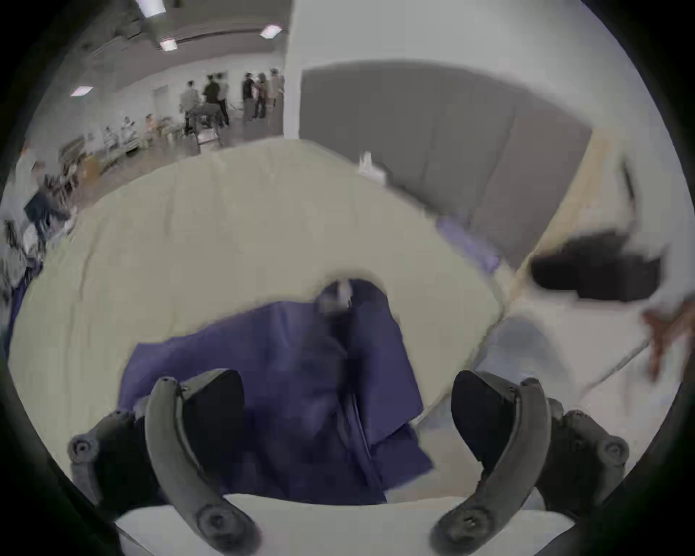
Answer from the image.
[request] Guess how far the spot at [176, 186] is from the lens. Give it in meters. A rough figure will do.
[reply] 0.40 m
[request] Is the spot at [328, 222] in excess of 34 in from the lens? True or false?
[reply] false
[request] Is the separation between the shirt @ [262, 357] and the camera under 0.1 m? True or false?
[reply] false
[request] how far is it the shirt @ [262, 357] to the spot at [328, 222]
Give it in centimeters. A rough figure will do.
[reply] 25 cm
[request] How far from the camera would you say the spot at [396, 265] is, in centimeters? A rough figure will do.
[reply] 31 cm
